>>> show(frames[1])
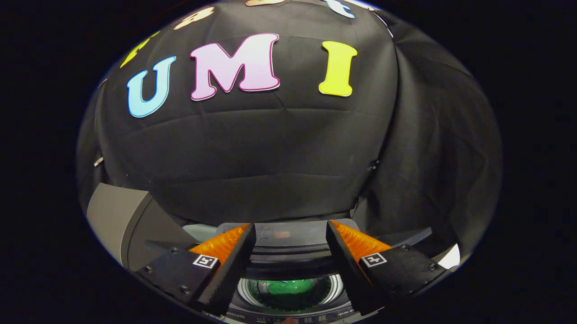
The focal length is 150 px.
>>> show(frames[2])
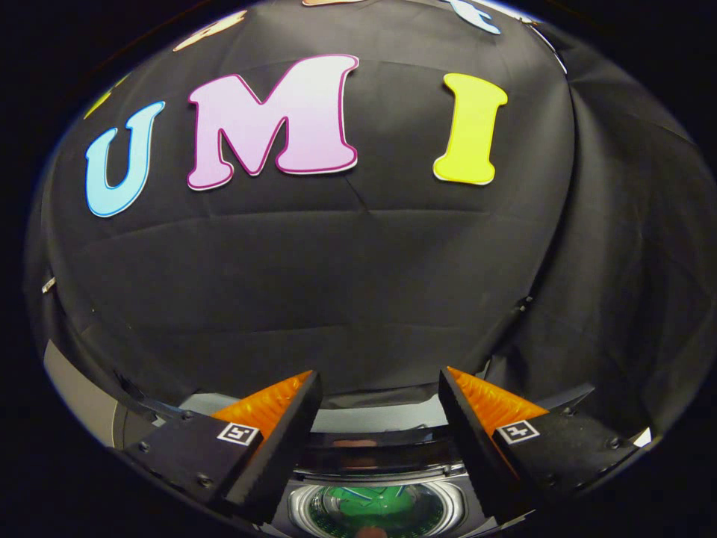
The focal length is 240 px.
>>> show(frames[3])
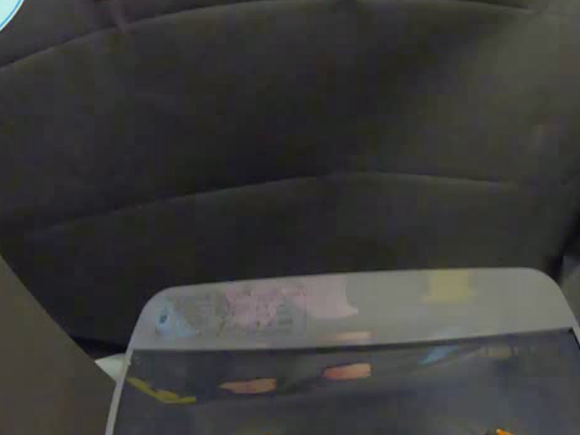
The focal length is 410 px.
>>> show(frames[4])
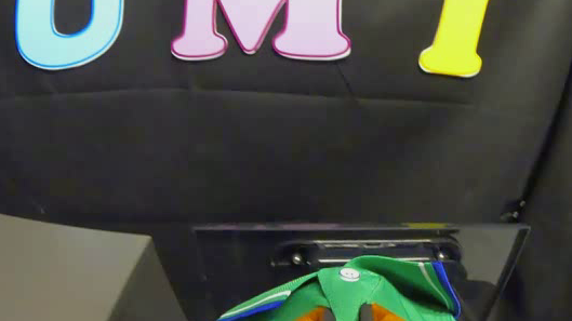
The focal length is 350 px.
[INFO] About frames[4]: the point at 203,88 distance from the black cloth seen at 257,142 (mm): 178
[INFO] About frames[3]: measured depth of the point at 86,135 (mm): 653
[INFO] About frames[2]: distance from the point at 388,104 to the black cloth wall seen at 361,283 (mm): 467
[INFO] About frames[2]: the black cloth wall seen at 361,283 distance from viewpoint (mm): 579
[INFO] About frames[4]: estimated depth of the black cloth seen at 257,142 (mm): 755
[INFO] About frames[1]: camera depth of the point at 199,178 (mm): 658
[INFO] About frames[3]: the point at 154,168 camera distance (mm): 709
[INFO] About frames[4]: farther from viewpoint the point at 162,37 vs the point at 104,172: point at 104,172
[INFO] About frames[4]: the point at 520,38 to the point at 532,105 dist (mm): 204
